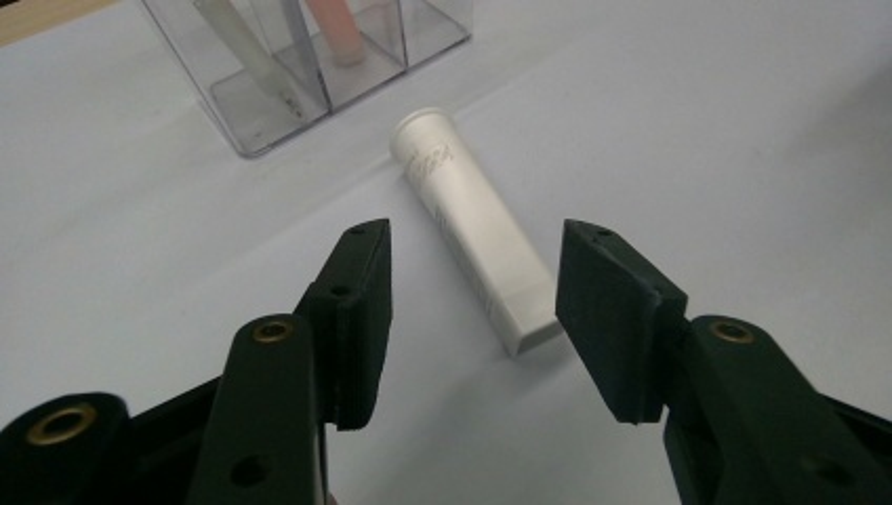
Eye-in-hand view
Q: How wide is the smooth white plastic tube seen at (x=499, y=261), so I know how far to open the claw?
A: Something like 0.9 inches.
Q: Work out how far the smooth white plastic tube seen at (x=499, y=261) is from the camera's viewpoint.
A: Close to 5.5 inches.
